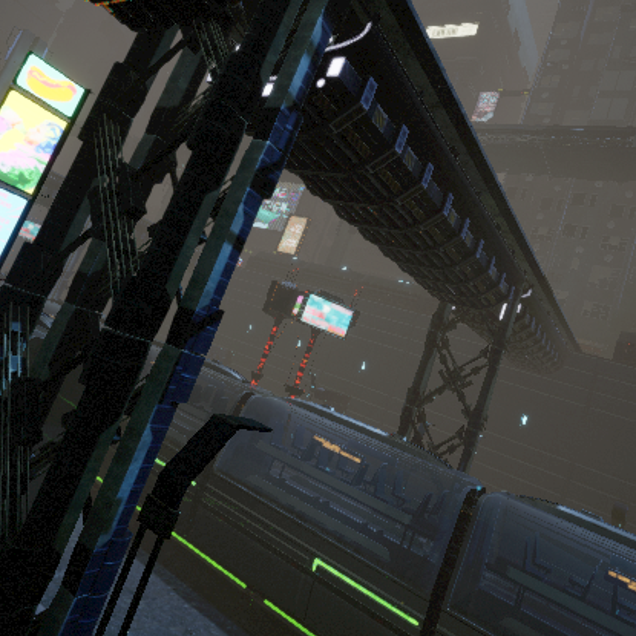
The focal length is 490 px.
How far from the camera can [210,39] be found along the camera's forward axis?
667 cm

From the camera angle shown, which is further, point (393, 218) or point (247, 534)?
point (247, 534)

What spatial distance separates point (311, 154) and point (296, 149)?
0.31m

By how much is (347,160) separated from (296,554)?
1084 cm

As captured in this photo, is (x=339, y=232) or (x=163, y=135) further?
(x=339, y=232)

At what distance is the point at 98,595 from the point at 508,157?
37.8 metres

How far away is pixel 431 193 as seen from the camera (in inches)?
418

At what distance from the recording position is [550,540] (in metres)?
25.8

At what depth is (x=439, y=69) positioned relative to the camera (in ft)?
27.6

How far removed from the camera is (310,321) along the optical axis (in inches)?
890

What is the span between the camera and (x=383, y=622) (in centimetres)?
1240

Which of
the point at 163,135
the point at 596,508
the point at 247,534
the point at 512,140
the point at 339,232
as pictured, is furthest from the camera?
the point at 339,232

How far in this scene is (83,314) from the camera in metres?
8.21

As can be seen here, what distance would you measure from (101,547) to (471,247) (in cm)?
1057

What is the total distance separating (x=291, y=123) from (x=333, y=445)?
10.2 m

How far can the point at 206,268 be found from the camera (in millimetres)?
6626

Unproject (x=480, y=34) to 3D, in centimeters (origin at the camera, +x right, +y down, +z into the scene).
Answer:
(1791, -3128, 5030)

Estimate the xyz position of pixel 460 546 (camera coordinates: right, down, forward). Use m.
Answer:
(3.84, 6.02, 12.98)

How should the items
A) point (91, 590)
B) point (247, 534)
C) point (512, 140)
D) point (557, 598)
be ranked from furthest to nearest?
point (512, 140), point (247, 534), point (557, 598), point (91, 590)

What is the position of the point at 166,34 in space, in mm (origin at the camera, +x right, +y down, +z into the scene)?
(-2385, -4571, 8005)

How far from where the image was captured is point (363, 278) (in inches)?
1510

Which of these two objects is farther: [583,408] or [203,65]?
[583,408]

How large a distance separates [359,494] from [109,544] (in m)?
8.58
